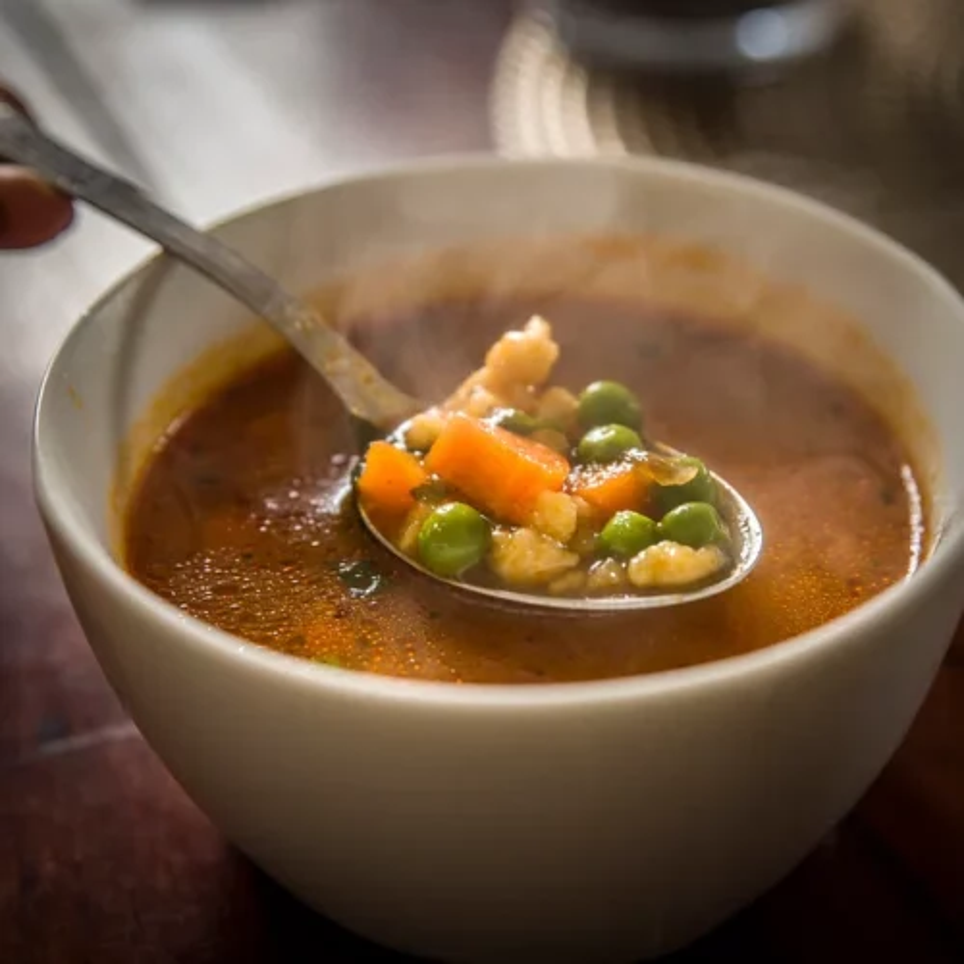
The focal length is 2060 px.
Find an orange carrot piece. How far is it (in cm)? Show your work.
Position in the image: (496, 467)
Endpoints: (434, 444), (558, 490)
Size in the image = √((558 - 434)² + (490 - 444)²) = 132 px
Real size ≈ 1.7 cm
Depth = focal length · real size / size in the image = 2060 · 1.7 / 132 = 26.5 cm
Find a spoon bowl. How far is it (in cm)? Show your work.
Position in the image: (627, 602)
Endpoints: (380, 544), (762, 548)
Size in the image = √((762 - 380)² + (548 - 544)²) = 382 px
Real size ≈ 5.0 cm
Depth = focal length · real size / size in the image = 2060 · 5.0 / 382 = 27.0 cm
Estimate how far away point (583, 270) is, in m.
0.324
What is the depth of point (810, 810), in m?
0.222
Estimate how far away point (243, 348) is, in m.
0.304
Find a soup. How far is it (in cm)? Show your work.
Position in the image: (384, 615)
Endpoints: (124, 535), (910, 477)
Size in the image = √((910 - 124)² + (535 - 477)²) = 788 px
Real size ≈ 10.6 cm
Depth = focal length · real size / size in the image = 2060 · 10.6 / 788 = 27.7 cm
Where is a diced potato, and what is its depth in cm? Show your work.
Position in the image: (673, 565)
Endpoints: (629, 571), (725, 560)
Size in the image = √((725 - 629)² + (571 - 560)²) = 97 px
Real size ≈ 1.2 cm
Depth = focal length · real size / size in the image = 2060 · 1.2 / 97 = 25.5 cm
